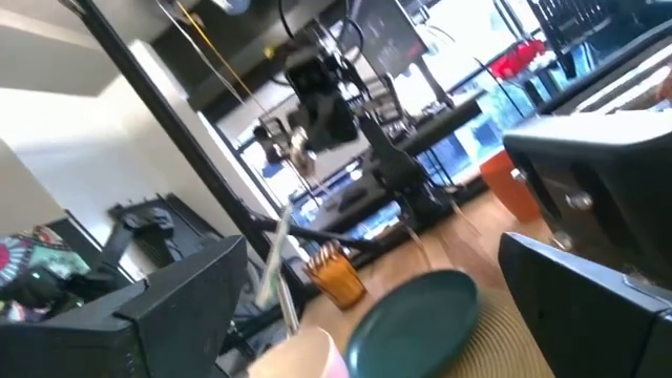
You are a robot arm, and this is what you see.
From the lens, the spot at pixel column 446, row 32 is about 3.38 meters away.
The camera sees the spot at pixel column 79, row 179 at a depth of 2.72 meters.
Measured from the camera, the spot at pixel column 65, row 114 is 3.01 meters away.
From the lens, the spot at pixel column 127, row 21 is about 3.12 meters away.
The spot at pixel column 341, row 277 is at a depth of 0.64 meters.
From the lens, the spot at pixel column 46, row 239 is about 2.05 meters away.
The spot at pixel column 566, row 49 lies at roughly 2.11 meters from the camera.
